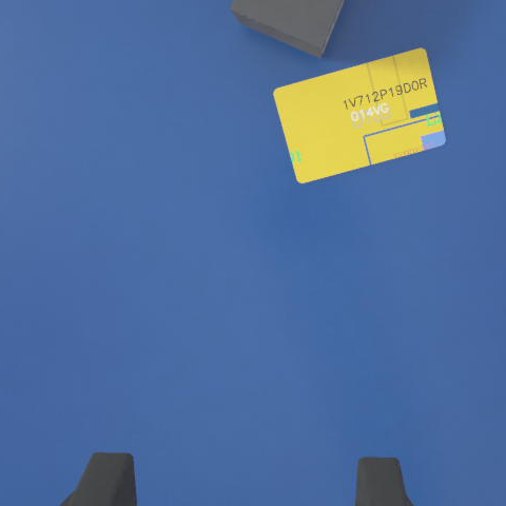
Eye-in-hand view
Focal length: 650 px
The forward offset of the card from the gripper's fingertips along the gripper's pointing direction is 0.251 metres.
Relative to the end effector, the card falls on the right.
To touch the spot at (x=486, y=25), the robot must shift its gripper 0.111 metres to the right, 0.085 metres up and 0.258 metres forward.
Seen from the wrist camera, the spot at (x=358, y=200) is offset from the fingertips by 0.043 metres to the right.
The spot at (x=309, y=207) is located 0.245 metres from the end effector's fingertips.
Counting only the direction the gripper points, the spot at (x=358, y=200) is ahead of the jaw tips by 0.244 metres.
